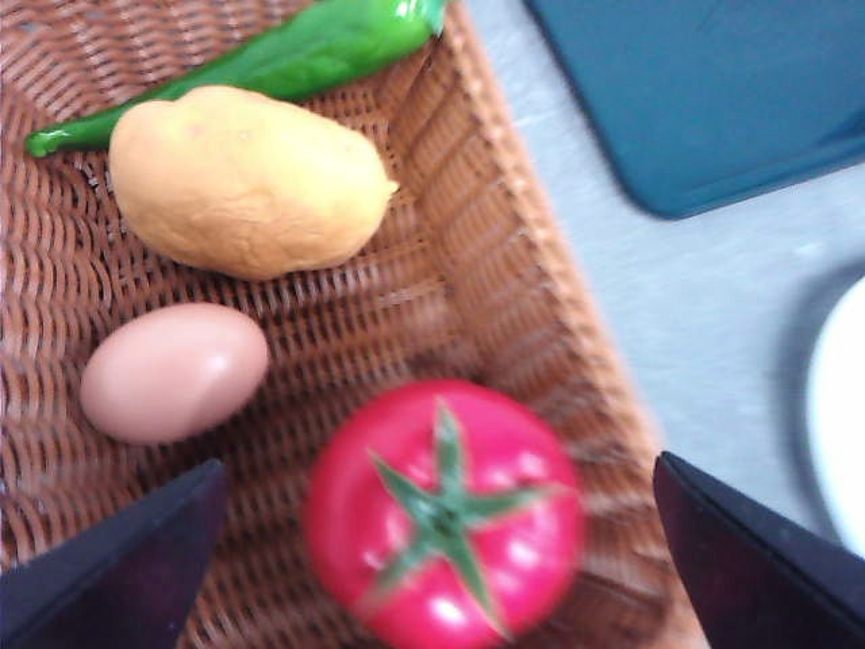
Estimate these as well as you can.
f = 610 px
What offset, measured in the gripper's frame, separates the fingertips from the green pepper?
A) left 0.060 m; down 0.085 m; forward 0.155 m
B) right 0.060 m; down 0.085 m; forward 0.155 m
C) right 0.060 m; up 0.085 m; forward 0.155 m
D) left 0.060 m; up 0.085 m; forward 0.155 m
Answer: D
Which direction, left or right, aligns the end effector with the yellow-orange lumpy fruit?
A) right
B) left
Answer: B
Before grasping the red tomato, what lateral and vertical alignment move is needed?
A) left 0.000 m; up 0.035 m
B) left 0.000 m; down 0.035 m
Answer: B
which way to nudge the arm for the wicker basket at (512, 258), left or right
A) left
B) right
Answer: B
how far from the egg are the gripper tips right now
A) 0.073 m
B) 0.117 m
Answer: B
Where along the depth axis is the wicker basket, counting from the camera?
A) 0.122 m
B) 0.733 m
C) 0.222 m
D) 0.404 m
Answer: C
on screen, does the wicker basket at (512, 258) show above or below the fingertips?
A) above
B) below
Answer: A
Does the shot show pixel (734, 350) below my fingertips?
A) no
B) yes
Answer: A
